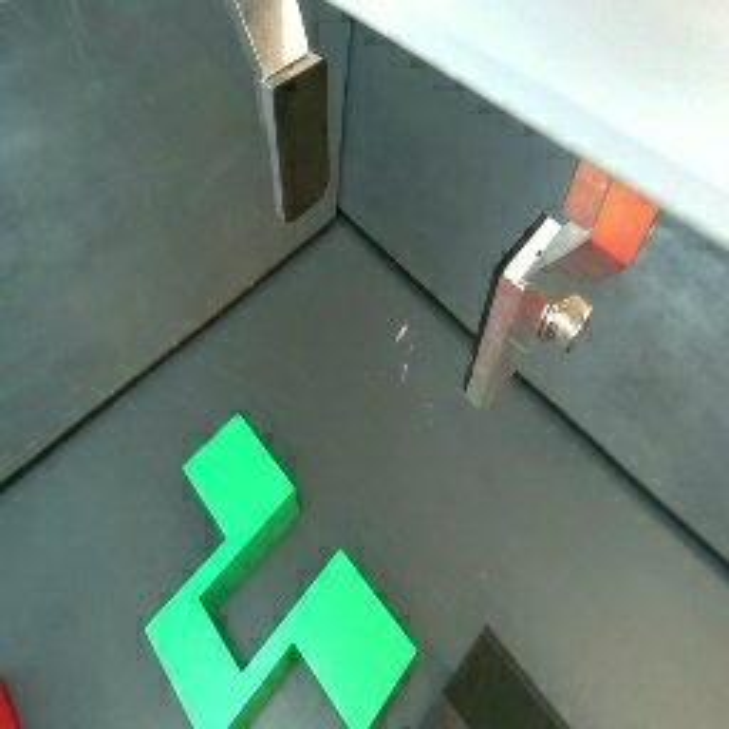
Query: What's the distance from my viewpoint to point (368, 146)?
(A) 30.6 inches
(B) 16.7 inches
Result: B
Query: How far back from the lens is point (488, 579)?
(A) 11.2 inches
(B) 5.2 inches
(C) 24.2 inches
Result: A
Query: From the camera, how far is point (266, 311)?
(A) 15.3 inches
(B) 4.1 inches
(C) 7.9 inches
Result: A
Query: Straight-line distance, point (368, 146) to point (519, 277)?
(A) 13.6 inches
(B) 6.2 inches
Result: A
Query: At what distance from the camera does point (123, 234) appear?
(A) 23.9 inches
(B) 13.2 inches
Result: B
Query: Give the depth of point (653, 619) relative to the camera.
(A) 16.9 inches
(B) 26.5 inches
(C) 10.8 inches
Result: C
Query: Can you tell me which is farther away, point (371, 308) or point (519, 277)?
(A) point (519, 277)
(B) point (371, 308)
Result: B
